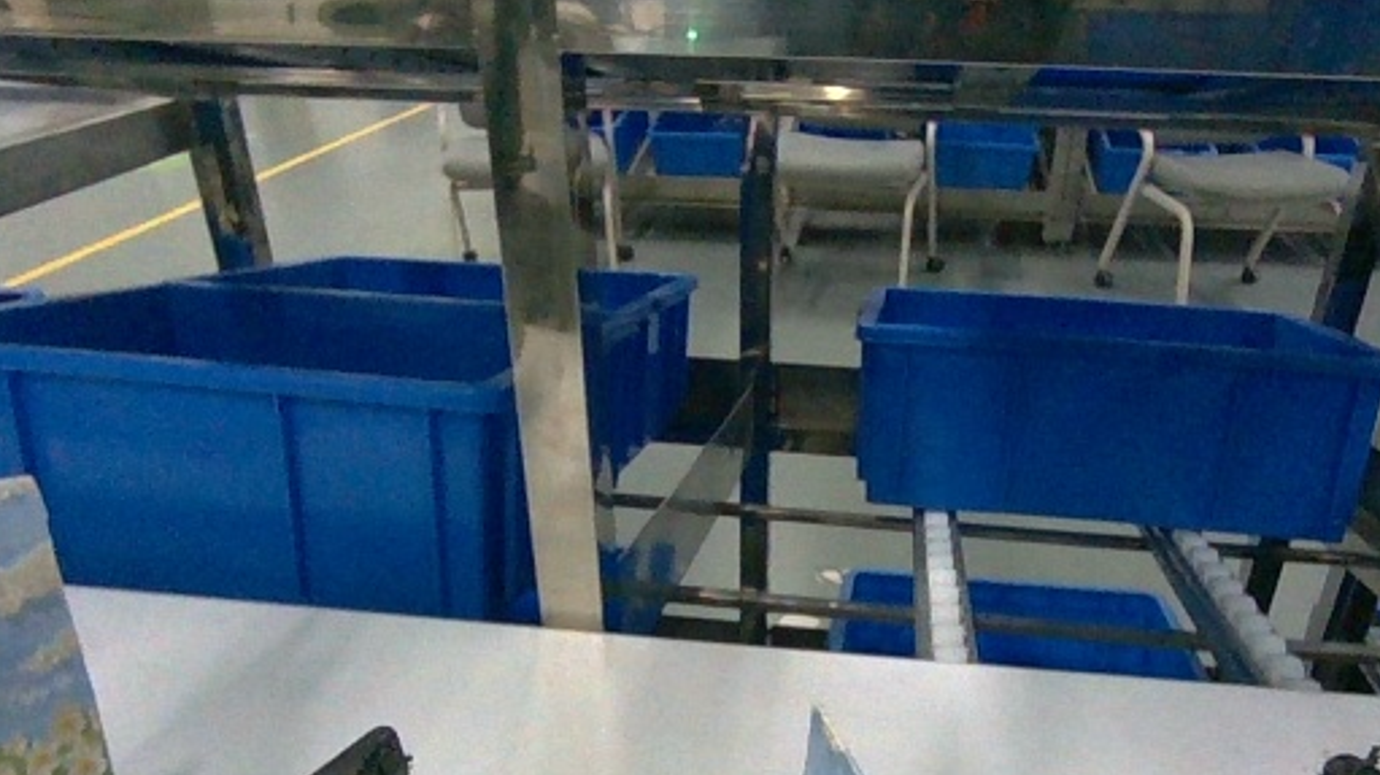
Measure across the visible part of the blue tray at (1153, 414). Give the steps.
True span ~ 45.0 cm
Edge pixels: (862, 391), (1371, 432)
Span in the image = sqrt((1371 - 862)**2 + (432 - 391)**2) = 511 px
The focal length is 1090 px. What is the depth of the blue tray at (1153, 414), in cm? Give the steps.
Distance = focal length * true span / span in the image = 1090 * 45.0 / 511 = 96.0 cm
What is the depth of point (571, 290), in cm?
52.8
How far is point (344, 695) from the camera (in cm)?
57.8
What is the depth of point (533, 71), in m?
0.475
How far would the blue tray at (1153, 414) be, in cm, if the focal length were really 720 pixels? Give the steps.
Distance = focal length * true span / span in the image = 720 * 45.0 / 511 = 63.4 cm
